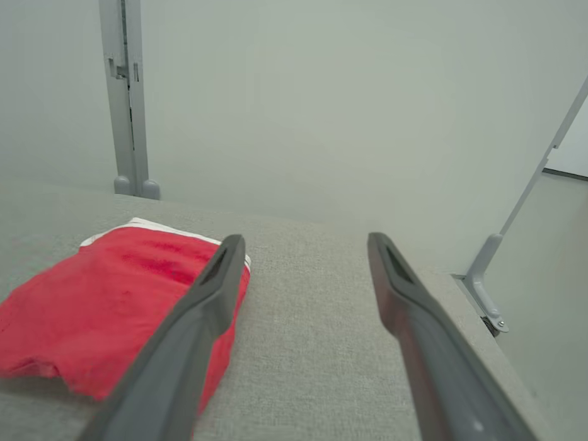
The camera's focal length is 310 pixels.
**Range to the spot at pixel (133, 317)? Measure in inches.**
8.2 inches

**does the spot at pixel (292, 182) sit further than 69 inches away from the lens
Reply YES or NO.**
NO

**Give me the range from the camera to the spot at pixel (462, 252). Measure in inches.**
36.3 inches

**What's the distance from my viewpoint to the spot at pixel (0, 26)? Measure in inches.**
23.3 inches

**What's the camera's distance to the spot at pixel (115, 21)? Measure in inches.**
23.6 inches

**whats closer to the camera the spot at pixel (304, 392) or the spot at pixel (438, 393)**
The spot at pixel (438, 393)

